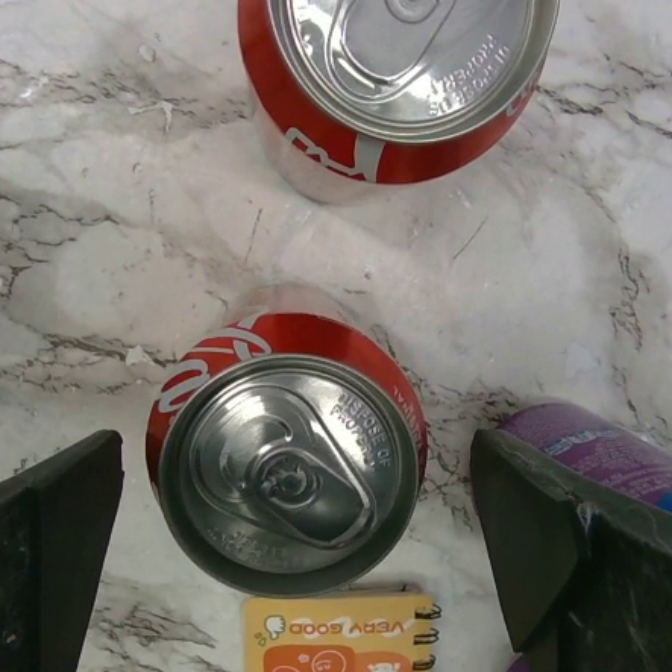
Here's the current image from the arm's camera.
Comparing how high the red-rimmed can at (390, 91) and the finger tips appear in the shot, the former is higher.
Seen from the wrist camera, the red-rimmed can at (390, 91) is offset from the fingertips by 0.8 inches to the right.
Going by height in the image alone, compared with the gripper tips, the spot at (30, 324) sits higher.
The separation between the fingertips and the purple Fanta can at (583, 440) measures 4.2 inches.
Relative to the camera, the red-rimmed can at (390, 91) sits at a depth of 4.3 inches.
